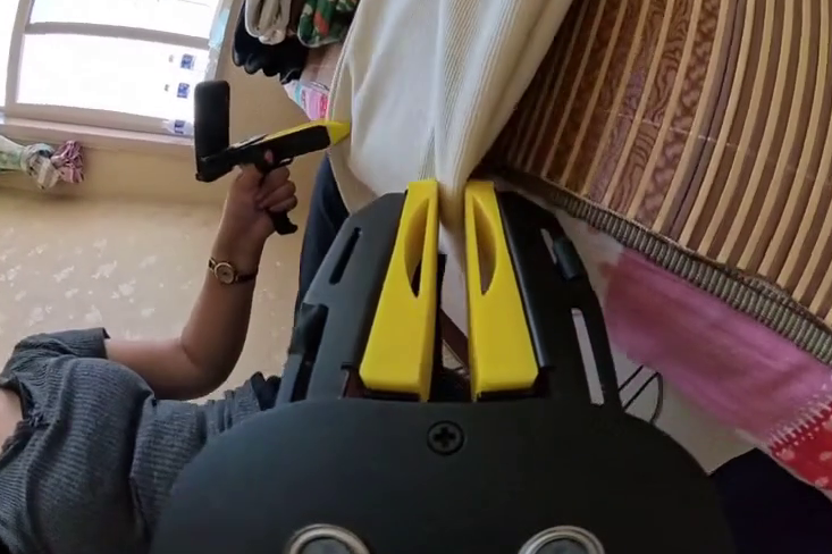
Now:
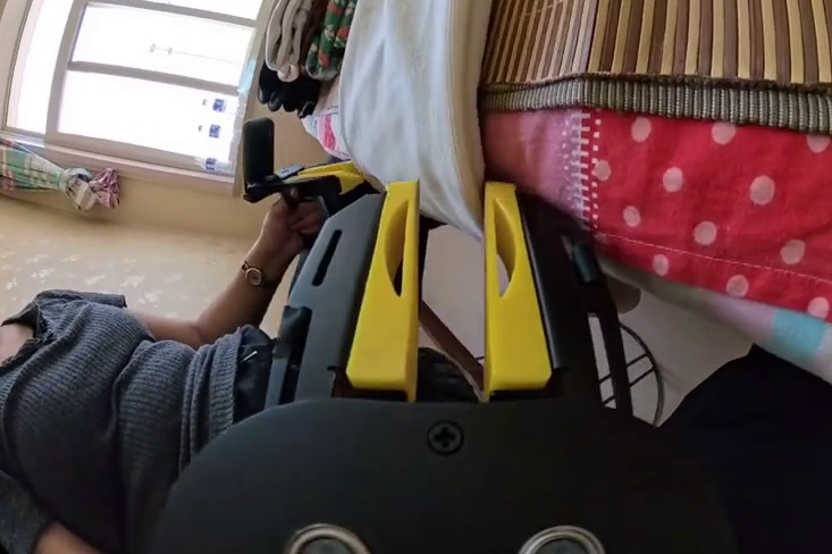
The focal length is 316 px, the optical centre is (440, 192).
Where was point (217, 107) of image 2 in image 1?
[185, 63]
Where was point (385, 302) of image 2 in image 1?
moved
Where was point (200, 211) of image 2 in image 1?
[170, 179]
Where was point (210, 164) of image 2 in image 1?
[178, 126]
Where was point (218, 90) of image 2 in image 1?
[187, 44]
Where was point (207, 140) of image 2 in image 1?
[174, 100]
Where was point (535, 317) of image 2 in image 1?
moved
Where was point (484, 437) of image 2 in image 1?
on the gripper
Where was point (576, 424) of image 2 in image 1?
on the gripper
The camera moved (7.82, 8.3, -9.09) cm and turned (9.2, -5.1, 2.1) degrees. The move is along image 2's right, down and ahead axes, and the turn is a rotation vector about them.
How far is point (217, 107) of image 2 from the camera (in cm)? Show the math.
In image 1: (185, 63)
Lens distortion: too large to triangulate
Depth: about 135.9 cm
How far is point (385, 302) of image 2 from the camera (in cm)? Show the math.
In image 1: it moved, so can't triangulate
Depth: about 7.3 cm
